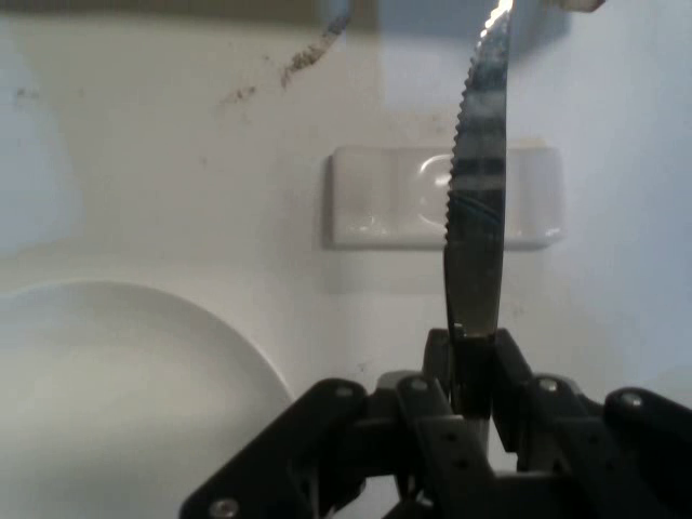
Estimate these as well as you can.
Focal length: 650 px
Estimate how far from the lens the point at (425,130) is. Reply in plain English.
The camera sees the point at (425,130) at a depth of 30.7 centimetres.
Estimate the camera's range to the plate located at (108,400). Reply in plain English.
The plate located at (108,400) lies at roughly 28.2 centimetres from the camera.
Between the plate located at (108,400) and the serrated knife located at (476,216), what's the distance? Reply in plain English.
In the real scene, the plate located at (108,400) and the serrated knife located at (476,216) are separated by 18.8 centimetres, point to point.
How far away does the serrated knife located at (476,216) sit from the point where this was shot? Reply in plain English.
The depth of the serrated knife located at (476,216) is 17.4 centimetres.
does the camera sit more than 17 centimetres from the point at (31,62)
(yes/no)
Yes.
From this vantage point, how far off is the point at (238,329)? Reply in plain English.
The camera is separated from the point at (238,329) by 29.4 centimetres.
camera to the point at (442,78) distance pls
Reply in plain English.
The point at (442,78) has a depth from the camera of 31.0 centimetres.
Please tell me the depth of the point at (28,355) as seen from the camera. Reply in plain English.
The distance from the camera to the point at (28,355) is 27.6 centimetres.
